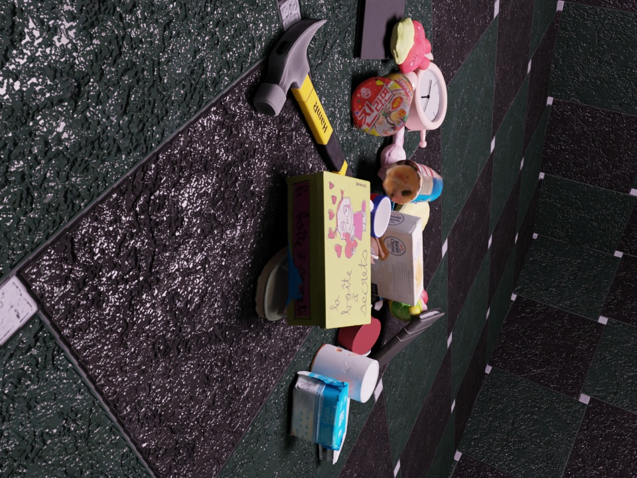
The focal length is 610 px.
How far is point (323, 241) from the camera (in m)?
0.857
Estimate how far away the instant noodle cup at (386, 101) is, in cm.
105.3
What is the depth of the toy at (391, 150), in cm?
119.5
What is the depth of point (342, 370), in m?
1.089
